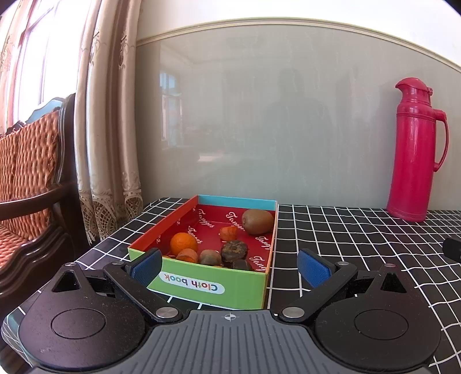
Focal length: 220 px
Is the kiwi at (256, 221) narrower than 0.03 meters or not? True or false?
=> false
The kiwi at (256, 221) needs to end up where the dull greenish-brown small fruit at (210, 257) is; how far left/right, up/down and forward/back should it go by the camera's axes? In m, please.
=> left 0.074 meters, down 0.038 meters and back 0.104 meters
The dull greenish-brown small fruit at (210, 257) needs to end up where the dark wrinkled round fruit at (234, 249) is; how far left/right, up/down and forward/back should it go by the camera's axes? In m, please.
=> right 0.032 meters, up 0.006 meters and forward 0.024 meters
